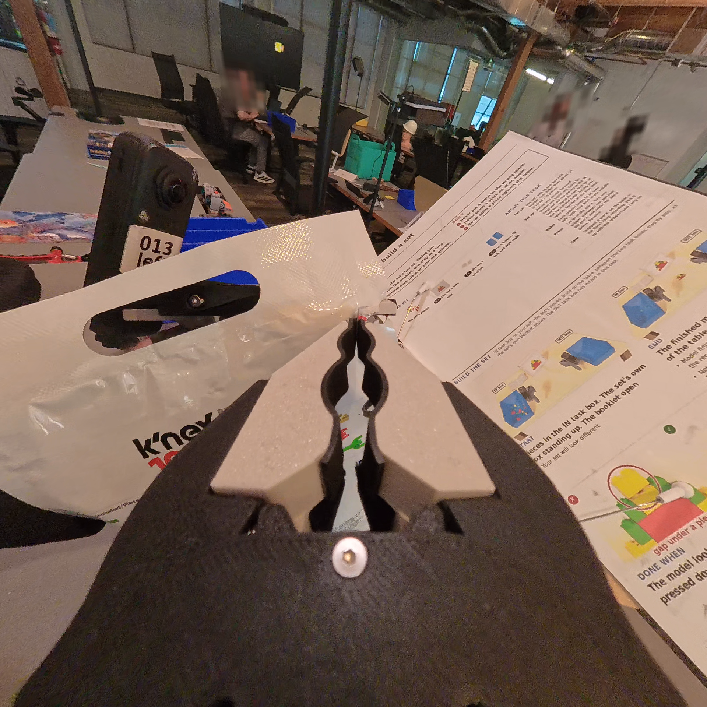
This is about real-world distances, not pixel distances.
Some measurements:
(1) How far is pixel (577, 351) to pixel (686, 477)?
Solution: ~109 mm
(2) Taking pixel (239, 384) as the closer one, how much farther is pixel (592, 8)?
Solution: It's 4722 mm farther away.
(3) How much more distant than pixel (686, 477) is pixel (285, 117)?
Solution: Pixel (285, 117) is 3602 mm farther back.
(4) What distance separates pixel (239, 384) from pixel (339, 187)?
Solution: Around 2772 mm, point to point.
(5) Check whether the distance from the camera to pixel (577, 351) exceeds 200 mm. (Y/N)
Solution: Y
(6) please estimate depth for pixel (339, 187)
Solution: Approximately 2517 mm.
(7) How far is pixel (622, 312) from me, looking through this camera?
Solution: That's 256 mm.
